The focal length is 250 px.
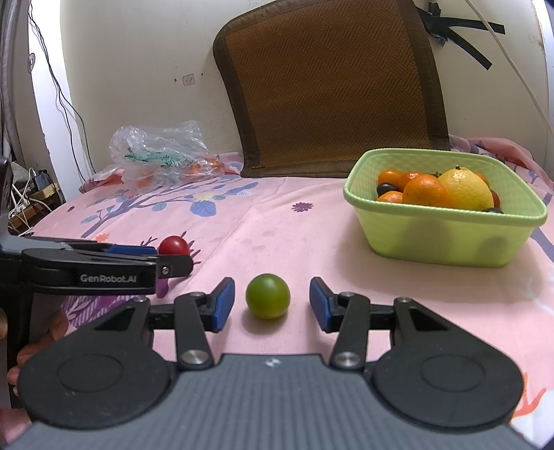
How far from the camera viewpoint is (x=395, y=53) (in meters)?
0.315

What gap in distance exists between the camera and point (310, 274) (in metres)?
0.195

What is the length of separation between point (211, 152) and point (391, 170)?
420 mm

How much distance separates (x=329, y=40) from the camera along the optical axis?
0.349 m

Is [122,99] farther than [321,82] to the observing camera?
Yes

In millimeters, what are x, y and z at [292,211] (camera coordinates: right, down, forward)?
(26, -12, 297)

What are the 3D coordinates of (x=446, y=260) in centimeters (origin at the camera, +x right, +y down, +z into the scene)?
(13.4, 2.9, 16.2)

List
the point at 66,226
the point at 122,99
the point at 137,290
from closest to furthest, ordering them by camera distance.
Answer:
the point at 137,290 < the point at 66,226 < the point at 122,99

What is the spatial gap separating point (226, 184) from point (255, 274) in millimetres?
269

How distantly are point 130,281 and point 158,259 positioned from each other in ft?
0.123

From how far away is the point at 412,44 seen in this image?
11.61 inches

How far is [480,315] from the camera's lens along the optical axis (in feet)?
0.385

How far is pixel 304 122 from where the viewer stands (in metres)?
0.440

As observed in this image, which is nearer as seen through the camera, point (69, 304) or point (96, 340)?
point (96, 340)

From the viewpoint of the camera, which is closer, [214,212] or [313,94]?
[214,212]

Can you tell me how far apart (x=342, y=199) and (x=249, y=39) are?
349 mm

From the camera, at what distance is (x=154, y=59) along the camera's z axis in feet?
1.620

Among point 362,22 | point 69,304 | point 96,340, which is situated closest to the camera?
point 96,340

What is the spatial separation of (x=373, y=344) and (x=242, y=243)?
15.9cm

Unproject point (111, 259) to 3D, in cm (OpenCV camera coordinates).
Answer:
(-9.5, 2.3, 13.3)

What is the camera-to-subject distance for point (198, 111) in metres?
0.531

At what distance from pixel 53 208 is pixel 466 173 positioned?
108.6 cm

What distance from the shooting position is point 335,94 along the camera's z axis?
39.3 cm
